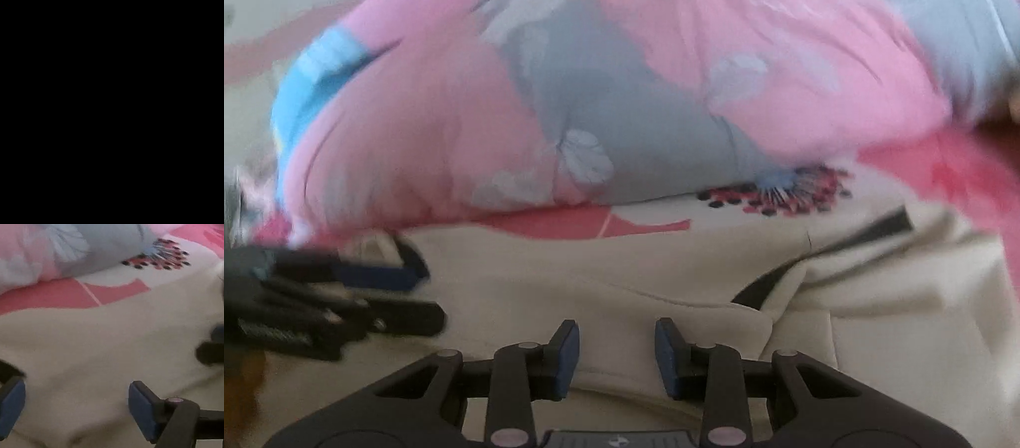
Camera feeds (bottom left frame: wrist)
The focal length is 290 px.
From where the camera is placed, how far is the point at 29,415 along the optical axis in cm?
14.0

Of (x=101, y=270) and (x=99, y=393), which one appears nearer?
(x=99, y=393)

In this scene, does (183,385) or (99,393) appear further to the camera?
(183,385)

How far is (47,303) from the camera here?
0.818 feet

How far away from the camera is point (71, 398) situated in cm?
15.0

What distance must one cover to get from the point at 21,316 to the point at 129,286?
0.457ft

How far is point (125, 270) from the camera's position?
0.318 meters

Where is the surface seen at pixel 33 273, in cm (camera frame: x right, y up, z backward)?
(-6.9, 5.6, -24.8)

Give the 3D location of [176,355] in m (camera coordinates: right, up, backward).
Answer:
(0.044, -0.013, -0.194)

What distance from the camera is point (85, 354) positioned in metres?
0.172

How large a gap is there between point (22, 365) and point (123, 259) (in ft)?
0.663

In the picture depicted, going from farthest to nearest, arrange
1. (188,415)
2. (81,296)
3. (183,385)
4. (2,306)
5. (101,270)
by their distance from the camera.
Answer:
(101,270) > (81,296) > (2,306) > (183,385) > (188,415)

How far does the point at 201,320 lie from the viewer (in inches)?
9.08

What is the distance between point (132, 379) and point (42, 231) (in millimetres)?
156

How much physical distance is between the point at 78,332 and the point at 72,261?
0.109m

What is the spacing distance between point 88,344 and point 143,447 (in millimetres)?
72

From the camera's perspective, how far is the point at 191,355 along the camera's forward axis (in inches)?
7.84

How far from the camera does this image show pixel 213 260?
391mm

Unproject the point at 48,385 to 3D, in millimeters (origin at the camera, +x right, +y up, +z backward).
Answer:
(-34, -27, -151)

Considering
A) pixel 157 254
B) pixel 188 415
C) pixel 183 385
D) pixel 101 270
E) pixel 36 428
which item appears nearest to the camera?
pixel 188 415

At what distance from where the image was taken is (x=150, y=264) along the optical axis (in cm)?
34.0

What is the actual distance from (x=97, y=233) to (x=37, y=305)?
0.097 meters
